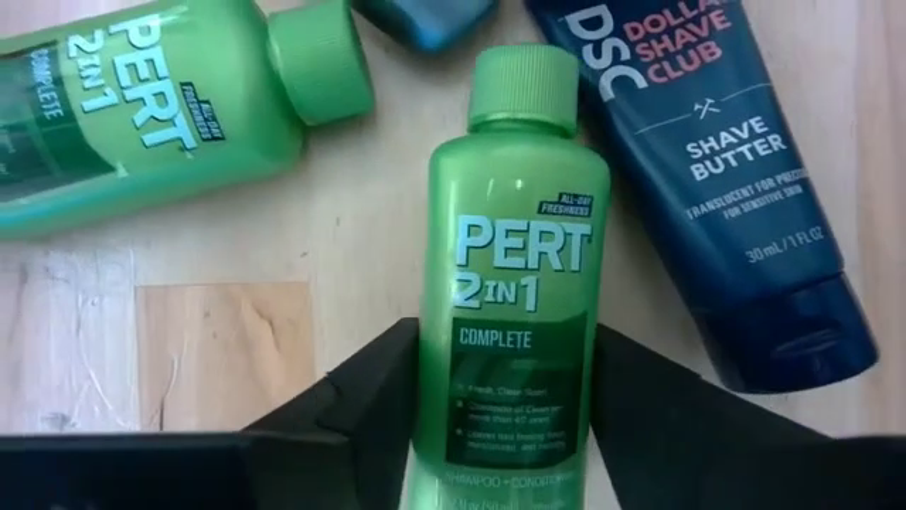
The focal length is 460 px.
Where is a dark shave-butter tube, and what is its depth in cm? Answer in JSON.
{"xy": [722, 184], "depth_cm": 9.5}
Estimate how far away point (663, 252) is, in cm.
10.3
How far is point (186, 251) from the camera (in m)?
0.119
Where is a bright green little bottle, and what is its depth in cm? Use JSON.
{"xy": [517, 255], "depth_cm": 8.6}
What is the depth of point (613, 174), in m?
0.119
